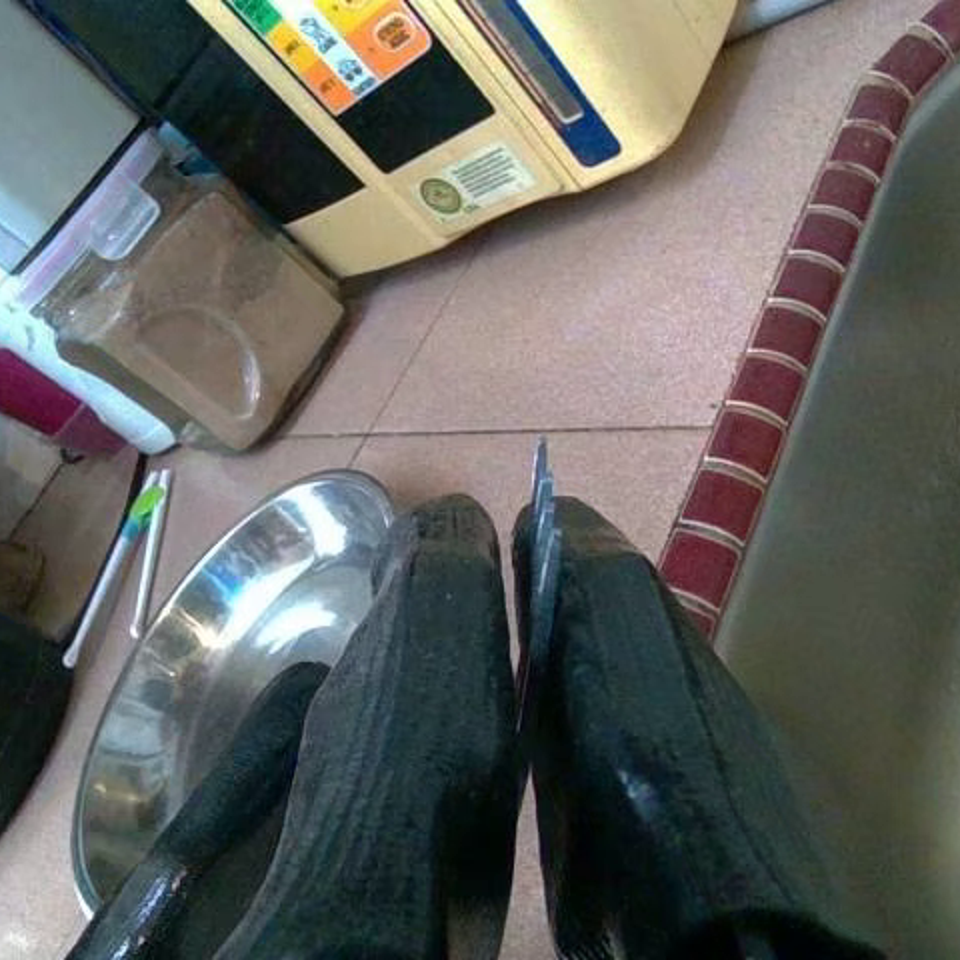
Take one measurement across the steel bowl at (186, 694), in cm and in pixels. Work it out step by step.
Actual size ≈ 15.9 cm
Edges: (76, 810), (383, 489)
Size in the image = √((383 − 76)² + (810 − 489)²) = 444 px
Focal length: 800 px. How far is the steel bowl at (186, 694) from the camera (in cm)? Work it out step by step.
Distance = focal length × actual size ÷ size in the image = 800 × 15.9 ÷ 444 = 28.6 cm
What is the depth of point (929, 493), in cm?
26.1
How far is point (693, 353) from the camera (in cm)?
24.6
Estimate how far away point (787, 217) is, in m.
0.252
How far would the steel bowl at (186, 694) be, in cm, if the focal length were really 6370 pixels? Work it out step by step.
Distance = focal length × actual size ÷ size in the image = 6370 × 15.9 ÷ 444 = 228.1 cm
